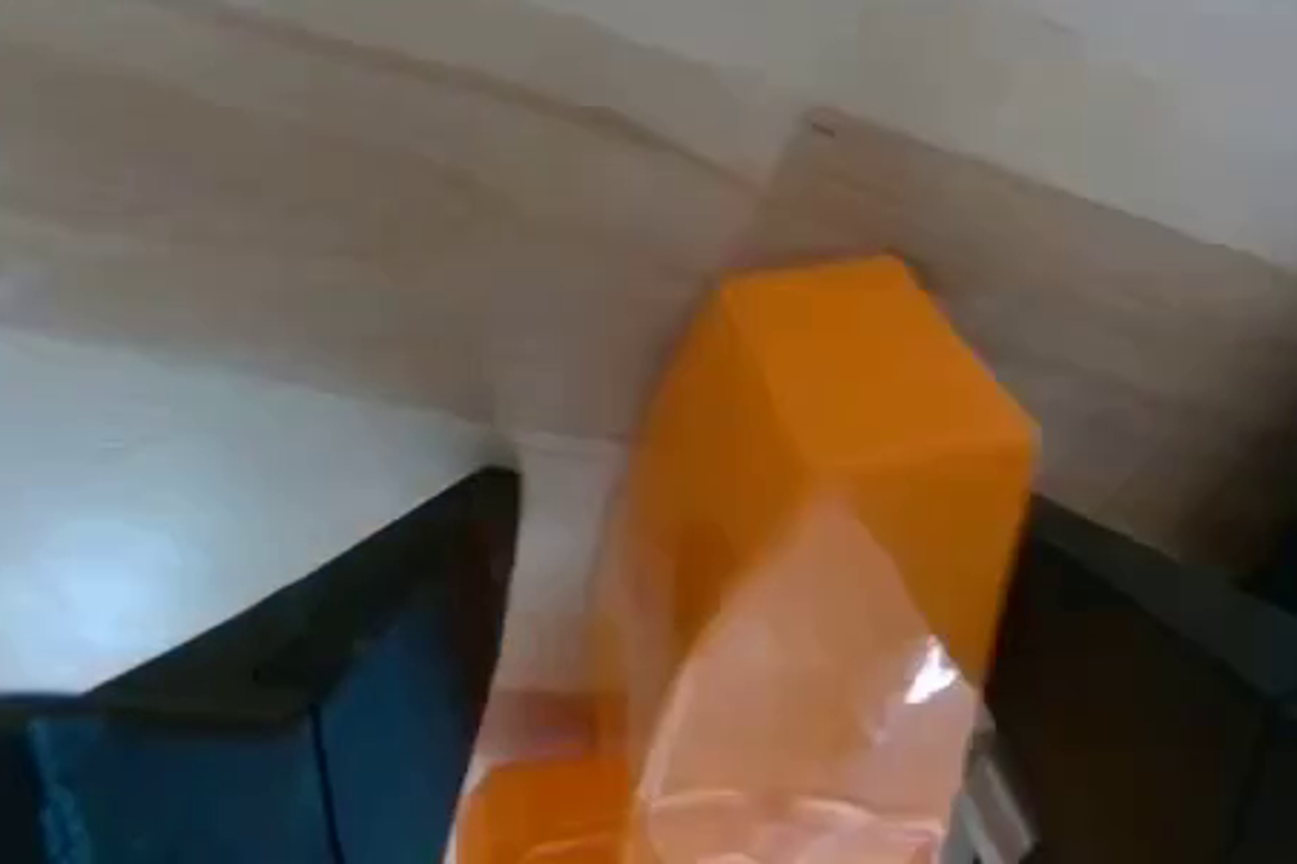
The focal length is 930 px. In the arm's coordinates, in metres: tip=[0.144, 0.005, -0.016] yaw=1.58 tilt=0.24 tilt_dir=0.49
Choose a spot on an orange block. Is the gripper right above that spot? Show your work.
Orange block: at (816, 546)
Spot straight below the gripper: (729, 507)
Error right in the image ~ 0.000 m
Error up in the image ~ 0.022 m, after correcting for the viewing angle (in raw pixels, the point is below the landing spot)
Image right, in the arm's axes = (cos(yaw), sin(yaw)) = (cos(1.58), sin(1.58)) = (-0.009, 1.000)
Image up, in the arm's axes = (-sin(yaw), cos(yaw)) = (-1.000, -0.009)
Move = error right * image right + error up * image up = 0.000 * (-0.009, 1.000) + 0.022 * (-1.000, -0.009) = (-0.022, 0.000) m
Target = tip + move = (0.144, 0.005) + (-0.022, 0.000) = (0.122, 0.005) m
Distance to move = sqrt((-0.022)**2 + 0.000**2) = 0.022 m
Lined up (within 0.02 m)? 0.022 >= 0.02, so no
